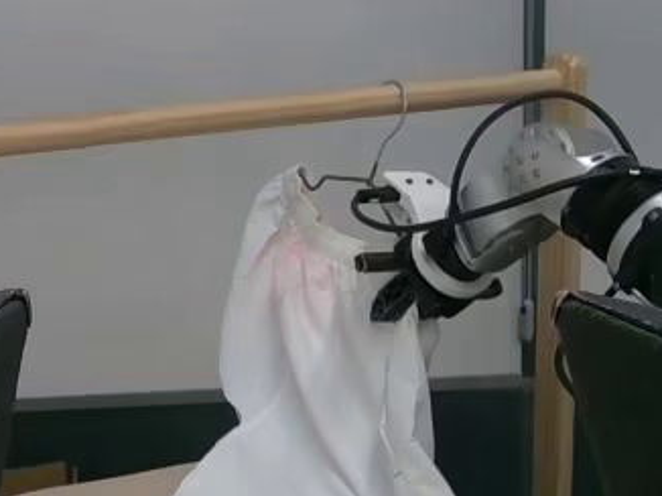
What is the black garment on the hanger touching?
The garment is white, not black; it touches the robot arm.
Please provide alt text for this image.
A robotic arm reaches toward a pale garment on a wire hanger beneath a wooden bar.
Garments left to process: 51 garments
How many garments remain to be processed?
There are 51 garments left to process.
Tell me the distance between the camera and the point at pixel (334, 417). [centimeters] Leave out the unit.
66.1
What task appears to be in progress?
Handling a garment on a hanger
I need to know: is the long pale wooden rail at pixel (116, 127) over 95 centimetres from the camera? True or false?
false
